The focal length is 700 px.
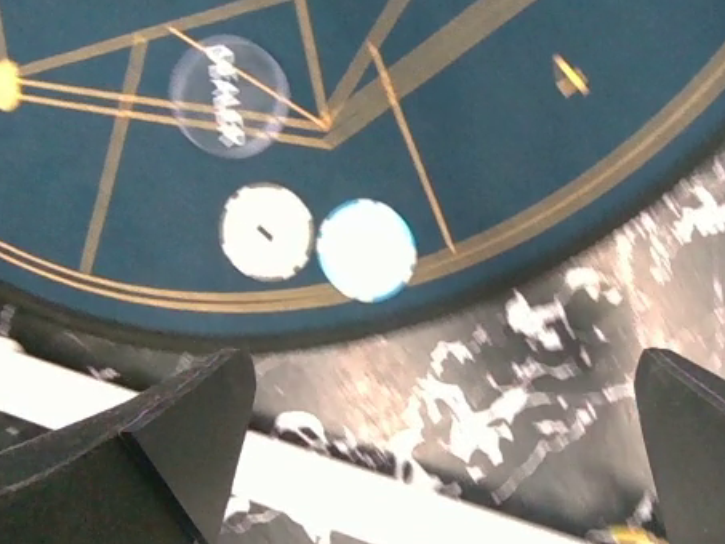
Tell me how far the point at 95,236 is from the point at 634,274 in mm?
237

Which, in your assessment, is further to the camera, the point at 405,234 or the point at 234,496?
the point at 234,496

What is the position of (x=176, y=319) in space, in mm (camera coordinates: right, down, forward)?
(-80, 21, 318)

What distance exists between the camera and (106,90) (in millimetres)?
329

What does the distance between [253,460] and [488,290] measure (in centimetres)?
11.7

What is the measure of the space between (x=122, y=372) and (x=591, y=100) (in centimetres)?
23.7

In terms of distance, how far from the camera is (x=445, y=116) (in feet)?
0.936

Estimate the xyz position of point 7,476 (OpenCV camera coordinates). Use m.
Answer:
(-0.041, 0.024, 0.086)

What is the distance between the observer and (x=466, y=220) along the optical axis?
28.3cm

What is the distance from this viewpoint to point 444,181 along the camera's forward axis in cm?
28.5

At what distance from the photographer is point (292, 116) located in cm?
30.3

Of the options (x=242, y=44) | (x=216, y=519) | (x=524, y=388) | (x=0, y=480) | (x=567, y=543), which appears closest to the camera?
(x=0, y=480)

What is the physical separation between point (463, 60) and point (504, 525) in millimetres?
187

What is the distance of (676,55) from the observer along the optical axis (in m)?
0.260

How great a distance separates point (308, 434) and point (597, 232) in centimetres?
14.9

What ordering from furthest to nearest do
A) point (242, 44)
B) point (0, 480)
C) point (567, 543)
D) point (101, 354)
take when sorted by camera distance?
point (101, 354) → point (242, 44) → point (567, 543) → point (0, 480)

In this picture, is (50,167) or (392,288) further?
(50,167)

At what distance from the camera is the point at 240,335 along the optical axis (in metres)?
0.309

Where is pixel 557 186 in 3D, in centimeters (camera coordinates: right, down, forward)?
(7.9, -3.5, 27.3)

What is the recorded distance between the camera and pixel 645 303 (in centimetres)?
26.6

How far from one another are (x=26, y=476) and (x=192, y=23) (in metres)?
0.270

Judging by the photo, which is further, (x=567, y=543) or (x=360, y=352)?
(x=360, y=352)

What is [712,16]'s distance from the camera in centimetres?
25.6
